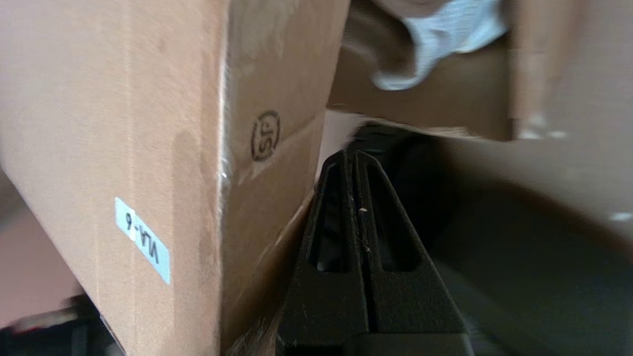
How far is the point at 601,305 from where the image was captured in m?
0.305

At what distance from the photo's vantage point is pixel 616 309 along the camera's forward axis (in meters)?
0.304

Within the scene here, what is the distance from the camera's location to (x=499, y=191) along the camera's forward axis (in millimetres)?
430

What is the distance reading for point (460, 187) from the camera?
45.7 cm

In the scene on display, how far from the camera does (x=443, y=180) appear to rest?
444 mm

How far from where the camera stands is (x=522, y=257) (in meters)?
0.339

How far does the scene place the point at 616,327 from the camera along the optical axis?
29.6 centimetres

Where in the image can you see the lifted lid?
[103, 113]

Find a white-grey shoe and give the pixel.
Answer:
(447,23)
